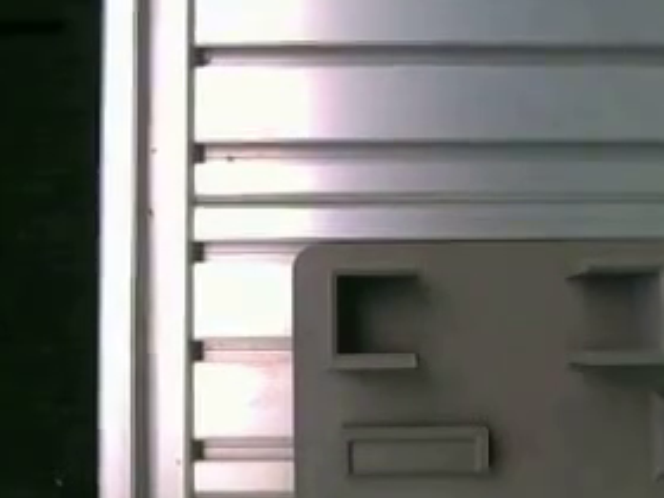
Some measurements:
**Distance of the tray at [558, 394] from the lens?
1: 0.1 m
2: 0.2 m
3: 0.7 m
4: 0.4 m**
4

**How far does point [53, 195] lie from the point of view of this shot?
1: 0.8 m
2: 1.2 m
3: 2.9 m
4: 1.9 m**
2

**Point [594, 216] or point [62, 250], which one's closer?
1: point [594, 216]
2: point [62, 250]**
1

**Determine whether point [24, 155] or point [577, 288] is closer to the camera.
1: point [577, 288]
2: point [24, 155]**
1

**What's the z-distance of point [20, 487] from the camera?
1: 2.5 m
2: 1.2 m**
2

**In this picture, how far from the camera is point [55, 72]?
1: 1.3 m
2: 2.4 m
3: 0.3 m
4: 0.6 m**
1

